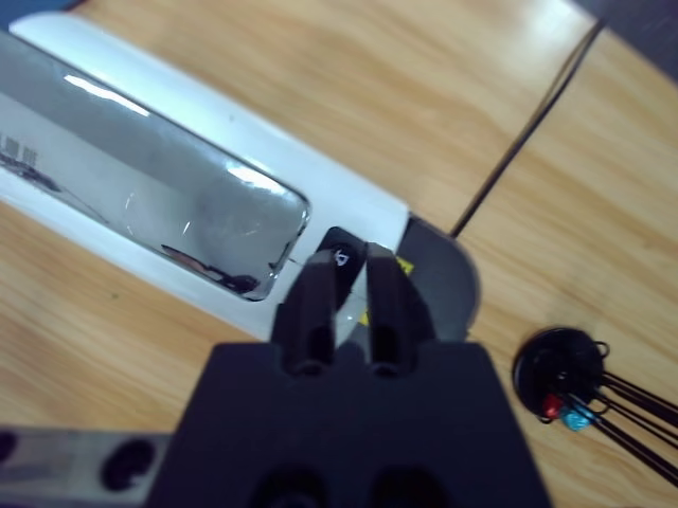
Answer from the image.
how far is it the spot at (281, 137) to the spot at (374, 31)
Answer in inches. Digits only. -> 10.7
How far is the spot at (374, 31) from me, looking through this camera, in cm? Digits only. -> 33.0
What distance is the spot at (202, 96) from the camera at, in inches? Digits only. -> 5.4
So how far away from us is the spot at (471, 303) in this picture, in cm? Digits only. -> 19.0
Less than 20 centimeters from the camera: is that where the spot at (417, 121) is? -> no
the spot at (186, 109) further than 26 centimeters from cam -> no
